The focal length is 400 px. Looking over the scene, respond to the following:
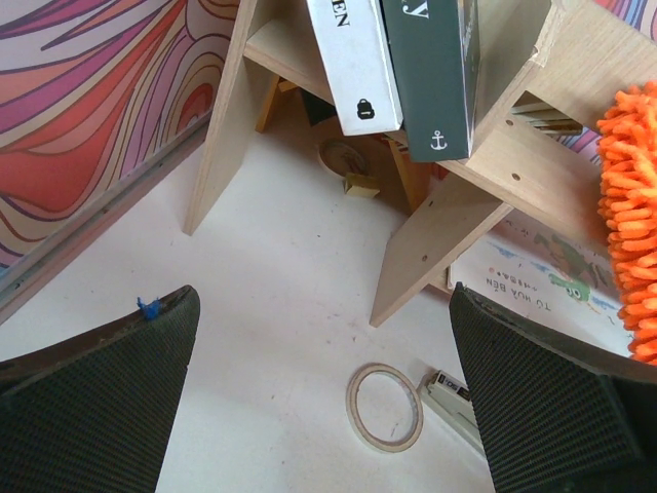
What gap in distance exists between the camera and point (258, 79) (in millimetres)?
393

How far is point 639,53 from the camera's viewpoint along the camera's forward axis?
34.6 centimetres

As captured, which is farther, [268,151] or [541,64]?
[268,151]

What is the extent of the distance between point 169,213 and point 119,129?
0.11 metres

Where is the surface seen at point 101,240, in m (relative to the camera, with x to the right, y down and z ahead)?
(-0.243, -0.005, 0.429)

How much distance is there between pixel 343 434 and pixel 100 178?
0.41 metres

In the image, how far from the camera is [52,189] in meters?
0.42

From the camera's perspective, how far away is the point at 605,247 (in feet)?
1.07

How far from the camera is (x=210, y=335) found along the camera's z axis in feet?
1.37

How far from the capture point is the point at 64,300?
379mm

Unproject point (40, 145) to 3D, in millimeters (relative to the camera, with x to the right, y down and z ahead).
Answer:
(-267, -93, 369)

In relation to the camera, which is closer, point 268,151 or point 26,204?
point 26,204

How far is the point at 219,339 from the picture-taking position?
419 millimetres

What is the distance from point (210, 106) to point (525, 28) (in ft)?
1.73

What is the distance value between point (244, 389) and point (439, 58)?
33.6 cm

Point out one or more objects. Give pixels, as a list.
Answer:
- tape ring (385,406)

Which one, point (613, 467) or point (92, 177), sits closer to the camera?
point (613, 467)

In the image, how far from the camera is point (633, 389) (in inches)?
2.38
